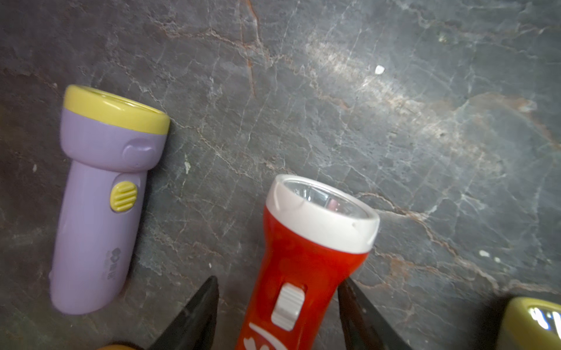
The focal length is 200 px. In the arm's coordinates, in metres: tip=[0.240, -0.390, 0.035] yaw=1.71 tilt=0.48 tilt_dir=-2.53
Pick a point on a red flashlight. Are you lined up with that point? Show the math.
Red flashlight: pixel (320, 225)
Going straight down, the gripper lands at: (278, 284)
Offset right in the picture: about 0.020 m
Offset up in the picture: about 0.036 m
Picture right, in the arm's axes = (cos(yaw), sin(yaw)) = (cos(1.71), sin(1.71)) = (-0.139, 0.990)
Picture up, in the arm's axes = (-sin(yaw), cos(yaw)) = (-0.990, -0.139)
Move = offset right * picture right + offset up * picture up = 0.020 * (-0.139, 0.990) + 0.036 * (-0.990, -0.139) = (-0.038, 0.015) m
New position = tip + move = (0.240, -0.390) + (-0.038, 0.015) = (0.202, -0.375) m
Length of the move = sqrt((-0.038)^2 + 0.015^2) = 0.041 m
Lined up (within 0.02 m)? 0.041 >= 0.02, so no
